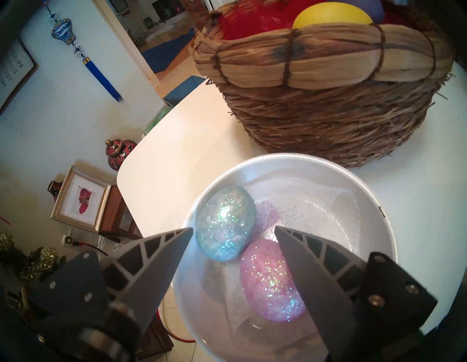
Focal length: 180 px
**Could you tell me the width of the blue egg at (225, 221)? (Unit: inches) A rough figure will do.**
2 in.

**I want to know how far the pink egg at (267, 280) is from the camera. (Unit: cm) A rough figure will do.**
9 cm.

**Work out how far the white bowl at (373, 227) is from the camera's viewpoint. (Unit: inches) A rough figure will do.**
4 in.

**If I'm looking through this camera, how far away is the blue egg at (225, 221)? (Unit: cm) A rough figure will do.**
11 cm.

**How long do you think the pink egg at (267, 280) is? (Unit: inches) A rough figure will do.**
2 in.

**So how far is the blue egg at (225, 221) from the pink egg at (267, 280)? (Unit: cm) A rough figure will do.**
4 cm.

